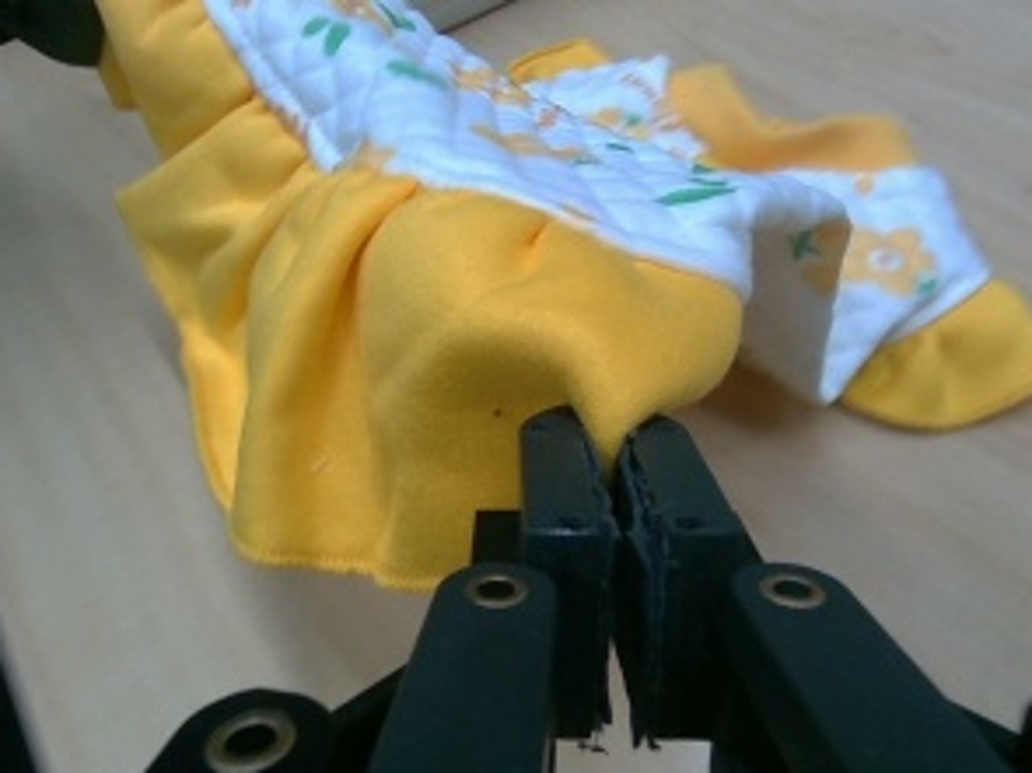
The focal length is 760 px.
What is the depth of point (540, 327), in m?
0.099
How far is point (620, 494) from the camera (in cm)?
9.3
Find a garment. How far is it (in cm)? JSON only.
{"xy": [404, 306], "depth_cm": 10.4}
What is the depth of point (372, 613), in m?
0.199
